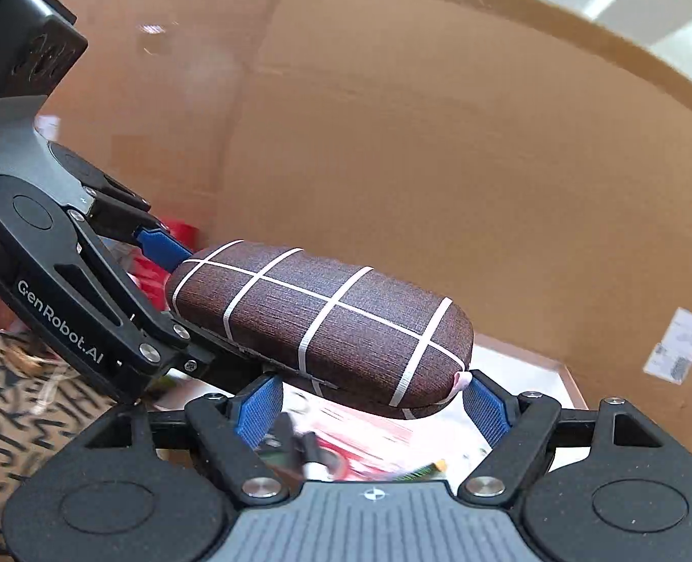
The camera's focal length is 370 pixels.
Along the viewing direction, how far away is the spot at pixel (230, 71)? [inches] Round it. About 15 in.
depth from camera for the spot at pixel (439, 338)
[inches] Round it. Around 5 in.
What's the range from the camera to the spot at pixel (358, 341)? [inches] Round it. 5 in, roughly.
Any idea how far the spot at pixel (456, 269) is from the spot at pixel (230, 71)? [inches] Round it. 13 in or so.
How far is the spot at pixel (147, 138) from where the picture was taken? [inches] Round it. It's 17 in away.
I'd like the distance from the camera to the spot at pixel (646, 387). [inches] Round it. Estimated at 14 in.
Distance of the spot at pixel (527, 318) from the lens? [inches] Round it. That's 15 in.
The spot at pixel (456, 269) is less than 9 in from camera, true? No.
